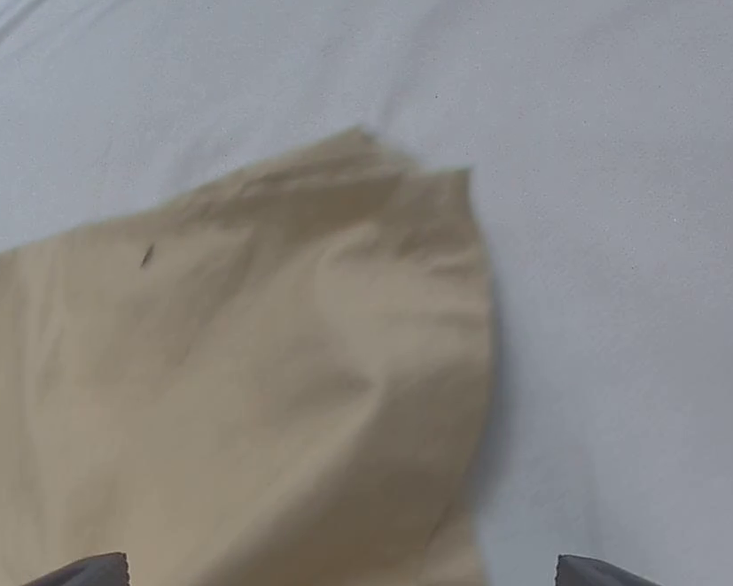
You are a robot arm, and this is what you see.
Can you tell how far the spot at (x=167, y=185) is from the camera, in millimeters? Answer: About 233 millimeters
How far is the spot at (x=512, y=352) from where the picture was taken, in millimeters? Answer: About 149 millimeters
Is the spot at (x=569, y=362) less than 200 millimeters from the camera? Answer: Yes
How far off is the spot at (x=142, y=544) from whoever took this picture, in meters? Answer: About 0.143 meters
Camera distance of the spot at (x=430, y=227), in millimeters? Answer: About 151 millimeters
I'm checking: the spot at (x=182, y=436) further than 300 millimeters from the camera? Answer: No
